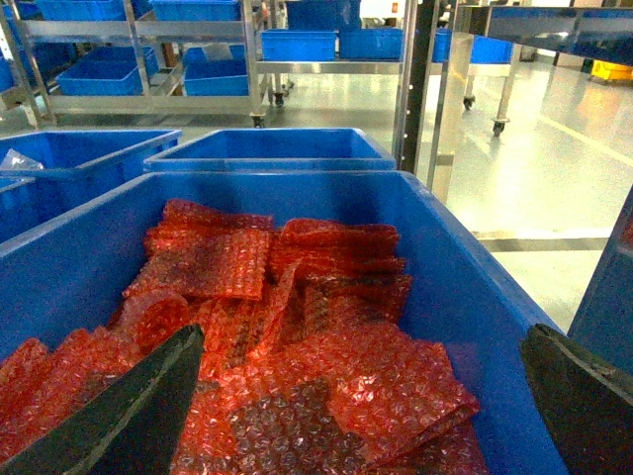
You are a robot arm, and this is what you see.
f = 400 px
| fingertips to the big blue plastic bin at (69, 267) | 0.326 m |
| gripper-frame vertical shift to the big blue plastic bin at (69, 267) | 0.115 m down |
